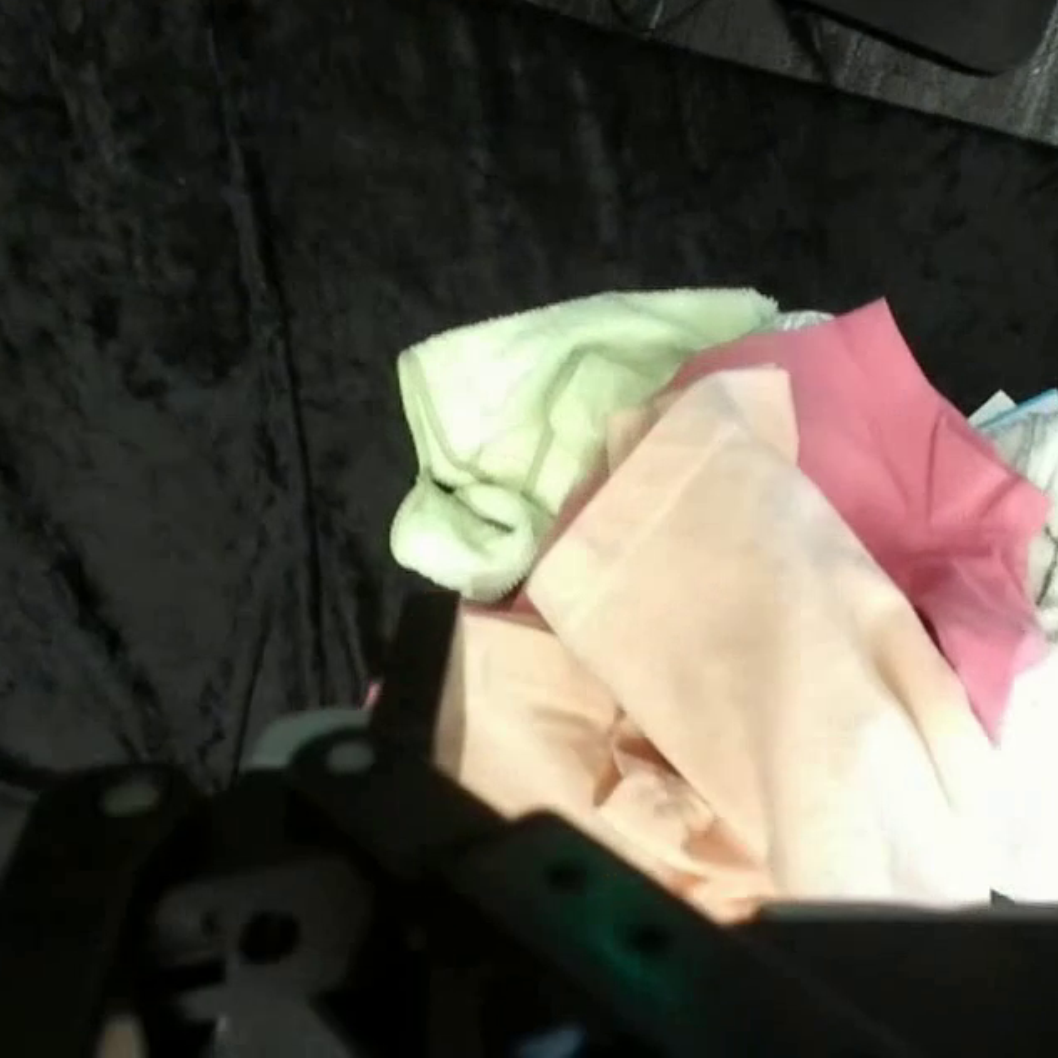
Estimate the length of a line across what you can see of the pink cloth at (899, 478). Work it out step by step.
Physical span ≈ 13.9 cm
Opposite edges: (766, 333), (1040, 632)
Span in pixels = sqrt((1040 - 766)^2 + (632 - 333)^2) = 406 px
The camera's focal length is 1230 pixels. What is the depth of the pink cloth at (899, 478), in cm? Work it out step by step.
Depth = focal length * physical span / span in pixels = 1230 * 13.9 / 406 = 42.1 cm
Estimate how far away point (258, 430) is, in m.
0.472
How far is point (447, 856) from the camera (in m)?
0.094
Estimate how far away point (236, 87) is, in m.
0.453
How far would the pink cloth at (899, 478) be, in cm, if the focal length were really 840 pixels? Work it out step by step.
Depth = focal length * physical span / span in pixels = 840 * 13.9 / 406 = 28.8 cm
